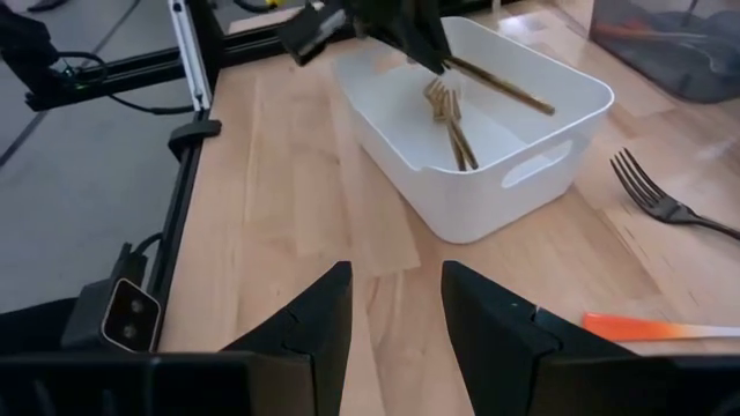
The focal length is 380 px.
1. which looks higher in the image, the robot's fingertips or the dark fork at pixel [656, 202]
The dark fork at pixel [656, 202]
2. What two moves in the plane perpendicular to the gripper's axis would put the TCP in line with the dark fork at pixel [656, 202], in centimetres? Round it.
20 centimetres to the right; 4 centimetres down
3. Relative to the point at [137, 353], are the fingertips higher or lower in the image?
Higher
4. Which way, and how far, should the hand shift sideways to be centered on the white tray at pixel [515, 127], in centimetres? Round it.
13 centimetres to the right
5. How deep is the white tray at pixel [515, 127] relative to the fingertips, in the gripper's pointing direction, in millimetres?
254 millimetres
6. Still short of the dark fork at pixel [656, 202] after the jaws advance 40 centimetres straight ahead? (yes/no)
No
